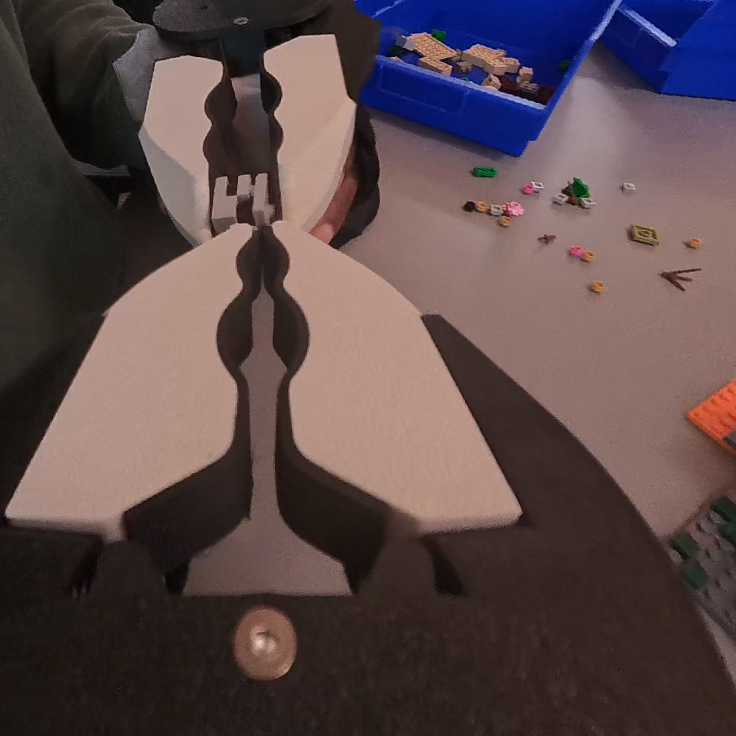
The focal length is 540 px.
> Find out if the point at [426, 174] is farther than 7 in from the camera
Write 1 for yes and 0 for no.
1
> Compare the point at [390, 417] with the point at [116, 286]: which one is closer to the camera?
point at [390, 417]
> Work out how far the point at [596, 229] is from the camera's viewpoint. I need it in inches.
16.4
> Looking at this photo, is the point at [514, 534] or the point at [443, 291] farther from where the picture was taken?
point at [443, 291]
